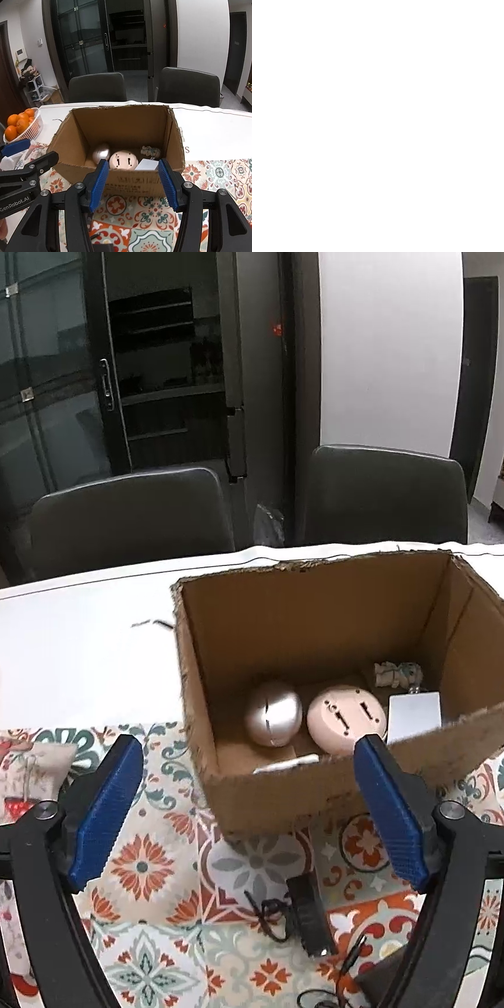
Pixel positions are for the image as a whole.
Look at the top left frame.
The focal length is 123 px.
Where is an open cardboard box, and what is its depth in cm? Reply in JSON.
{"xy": [135, 178], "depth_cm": 16.5}
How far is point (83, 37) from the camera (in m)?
1.077
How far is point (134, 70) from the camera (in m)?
3.054
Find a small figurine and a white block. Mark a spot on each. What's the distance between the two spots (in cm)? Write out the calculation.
Small figurine: at (150, 152), depth ~ 31.6 cm
White block: at (148, 165), depth ~ 27.9 cm
Gap in the image plane ~ 2.8 cm
Depth gap = 31.6 - 27.9 = 3.7 cm
Total distance = sqrt(gap in the image plane**2 + depth gap**2) = sqrt(2.8**2 + 3.7**2) = 4.6 cm
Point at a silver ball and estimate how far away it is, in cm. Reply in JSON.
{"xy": [101, 152], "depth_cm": 31.0}
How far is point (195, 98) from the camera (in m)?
0.631
